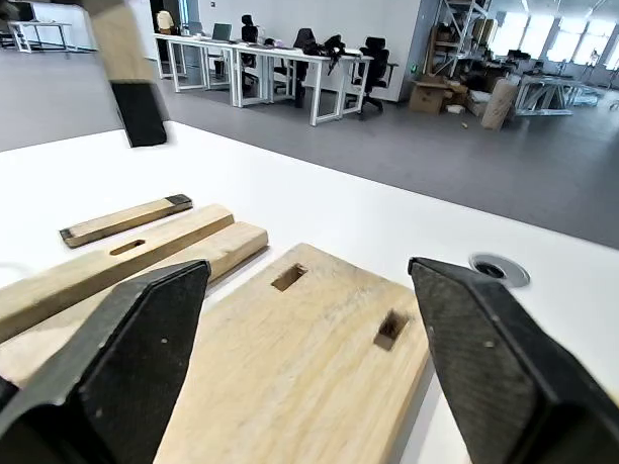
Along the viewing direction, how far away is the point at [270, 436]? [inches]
about 5.8 inches
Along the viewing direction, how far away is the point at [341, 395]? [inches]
about 6.6 inches
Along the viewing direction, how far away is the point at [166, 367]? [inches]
about 2.8 inches
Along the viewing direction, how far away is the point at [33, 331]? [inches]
about 7.8 inches
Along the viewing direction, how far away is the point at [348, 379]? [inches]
about 6.9 inches
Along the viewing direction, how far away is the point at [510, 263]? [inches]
about 12.9 inches
